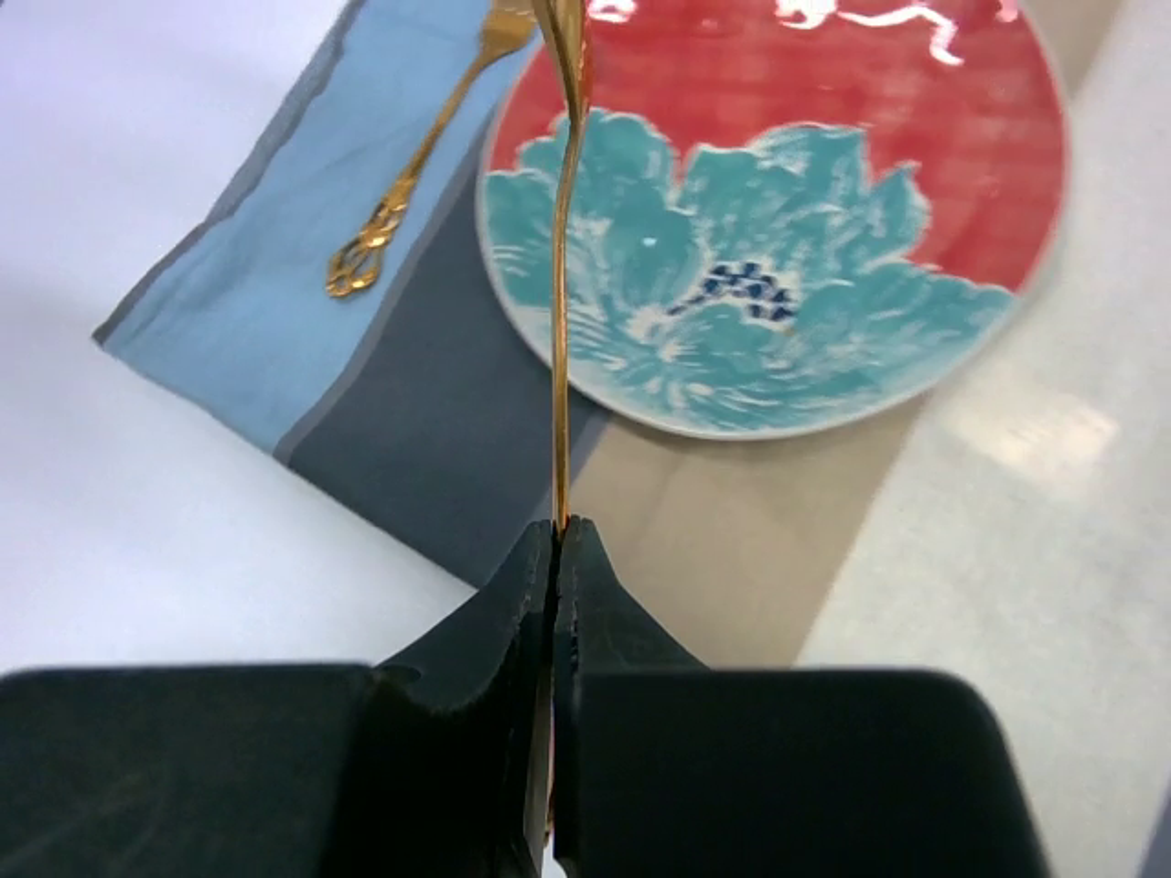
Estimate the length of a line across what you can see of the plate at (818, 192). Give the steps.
Physical span ≈ 17.4 cm
Edges: (571, 219), (1056, 219)
Apparent span = 1056 − 571 = 485 px
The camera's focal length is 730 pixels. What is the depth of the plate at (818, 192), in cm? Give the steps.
Depth = focal length × physical span / apparent span = 730 × 17.4 / 485 = 26.2 cm
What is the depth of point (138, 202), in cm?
37.8
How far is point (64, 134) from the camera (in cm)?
40.2
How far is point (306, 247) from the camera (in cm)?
33.3
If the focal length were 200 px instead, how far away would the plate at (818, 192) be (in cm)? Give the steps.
Depth = focal length × physical span / apparent span = 200 × 17.4 / 485 = 7.2 cm
